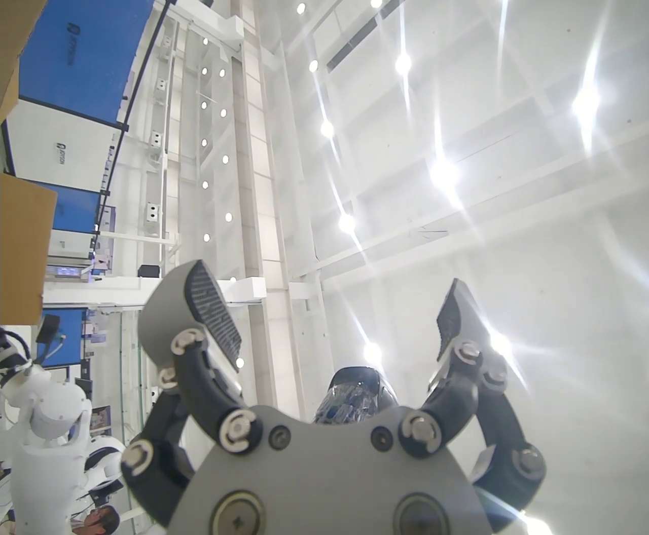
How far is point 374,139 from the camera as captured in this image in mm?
4705

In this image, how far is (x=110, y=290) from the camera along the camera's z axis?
499.7 cm

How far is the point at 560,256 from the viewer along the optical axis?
324.5cm

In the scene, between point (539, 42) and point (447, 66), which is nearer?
point (539, 42)

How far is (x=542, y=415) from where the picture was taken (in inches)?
131.68

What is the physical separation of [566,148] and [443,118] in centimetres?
186.1

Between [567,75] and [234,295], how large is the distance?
23.660 ft

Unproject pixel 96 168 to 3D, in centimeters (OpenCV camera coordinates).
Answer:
(-288.3, -120.8, 276.9)

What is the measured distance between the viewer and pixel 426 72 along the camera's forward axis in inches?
161.69

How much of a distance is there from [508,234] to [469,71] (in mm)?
2736

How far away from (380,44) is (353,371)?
6.157 m

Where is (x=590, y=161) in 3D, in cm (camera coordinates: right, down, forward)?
(356.1, -145.6, 300.0)

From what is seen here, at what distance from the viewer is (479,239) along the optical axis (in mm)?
3852

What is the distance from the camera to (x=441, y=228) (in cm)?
422.1

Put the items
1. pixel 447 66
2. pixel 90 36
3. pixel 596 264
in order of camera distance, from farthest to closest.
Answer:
pixel 447 66 > pixel 596 264 > pixel 90 36

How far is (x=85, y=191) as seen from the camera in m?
3.026

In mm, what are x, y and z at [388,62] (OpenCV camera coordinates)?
(1073, -3935, 4458)

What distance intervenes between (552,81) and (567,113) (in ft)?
1.671

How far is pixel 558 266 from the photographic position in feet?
10.695

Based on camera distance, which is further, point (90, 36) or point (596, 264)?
point (596, 264)

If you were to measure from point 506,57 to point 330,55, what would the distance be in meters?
3.683

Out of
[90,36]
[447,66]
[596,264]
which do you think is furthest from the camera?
[447,66]

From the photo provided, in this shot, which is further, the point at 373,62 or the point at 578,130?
the point at 373,62
